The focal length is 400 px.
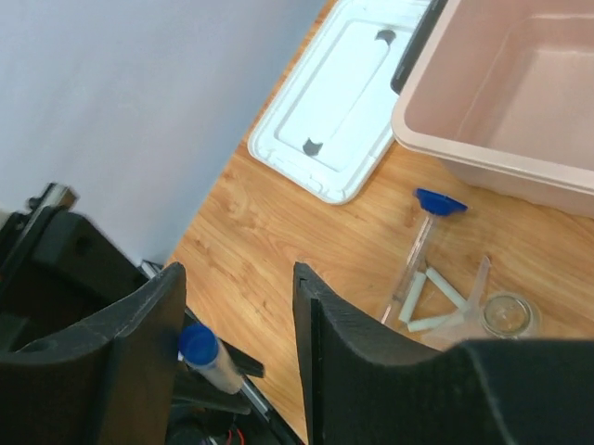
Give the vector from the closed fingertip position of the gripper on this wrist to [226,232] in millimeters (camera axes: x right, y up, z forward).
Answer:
(-88, 3, 467)

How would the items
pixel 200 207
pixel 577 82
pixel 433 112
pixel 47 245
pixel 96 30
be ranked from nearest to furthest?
pixel 47 245
pixel 433 112
pixel 577 82
pixel 96 30
pixel 200 207

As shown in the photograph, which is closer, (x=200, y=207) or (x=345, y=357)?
(x=345, y=357)

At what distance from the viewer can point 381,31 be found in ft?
1.872

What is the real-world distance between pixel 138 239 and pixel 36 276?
567mm

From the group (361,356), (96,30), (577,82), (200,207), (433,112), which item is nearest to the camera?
(361,356)

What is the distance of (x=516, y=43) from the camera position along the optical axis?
444 millimetres

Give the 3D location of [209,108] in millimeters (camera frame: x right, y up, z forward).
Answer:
(-146, 189, 650)

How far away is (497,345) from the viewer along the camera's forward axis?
36 mm

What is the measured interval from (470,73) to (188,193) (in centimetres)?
47.7

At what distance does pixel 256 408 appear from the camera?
1.610 feet

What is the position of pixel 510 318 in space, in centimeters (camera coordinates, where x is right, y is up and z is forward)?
(16.2, -7.3, 32.2)

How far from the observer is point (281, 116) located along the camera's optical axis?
61.5 cm

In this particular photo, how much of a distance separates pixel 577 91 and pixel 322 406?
0.461 m

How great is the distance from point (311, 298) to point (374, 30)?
0.568 meters

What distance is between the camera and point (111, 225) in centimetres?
62.3

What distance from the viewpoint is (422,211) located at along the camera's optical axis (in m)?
0.465

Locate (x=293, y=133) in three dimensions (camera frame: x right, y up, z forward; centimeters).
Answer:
(-0.6, 13.2, 59.7)

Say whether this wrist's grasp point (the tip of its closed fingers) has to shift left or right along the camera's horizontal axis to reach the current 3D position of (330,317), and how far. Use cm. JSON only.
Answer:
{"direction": "right", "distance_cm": 2.9}

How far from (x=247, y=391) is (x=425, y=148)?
1.195ft

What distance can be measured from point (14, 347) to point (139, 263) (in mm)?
608

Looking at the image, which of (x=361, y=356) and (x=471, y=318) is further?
(x=471, y=318)

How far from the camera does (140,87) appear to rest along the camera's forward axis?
55.6cm

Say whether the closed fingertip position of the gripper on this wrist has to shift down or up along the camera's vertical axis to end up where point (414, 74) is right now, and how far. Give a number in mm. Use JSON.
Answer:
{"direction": "up", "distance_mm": 146}

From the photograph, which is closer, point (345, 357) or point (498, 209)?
point (345, 357)

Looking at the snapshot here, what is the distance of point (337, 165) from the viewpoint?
21.24 inches

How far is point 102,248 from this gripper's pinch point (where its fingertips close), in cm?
5.5
